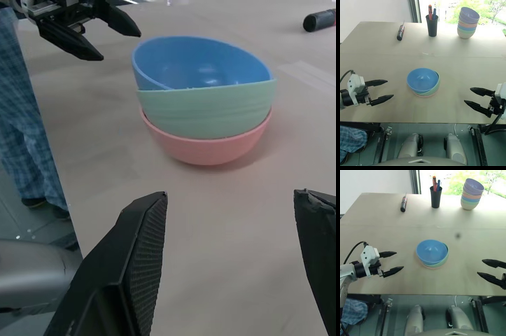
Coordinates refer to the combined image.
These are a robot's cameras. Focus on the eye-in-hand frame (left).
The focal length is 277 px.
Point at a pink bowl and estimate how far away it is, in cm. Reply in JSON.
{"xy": [207, 148], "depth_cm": 24.9}
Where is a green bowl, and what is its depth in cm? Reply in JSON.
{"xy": [216, 112], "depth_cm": 22.8}
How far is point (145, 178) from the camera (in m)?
0.272
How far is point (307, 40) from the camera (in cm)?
54.2
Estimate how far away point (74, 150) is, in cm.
30.2
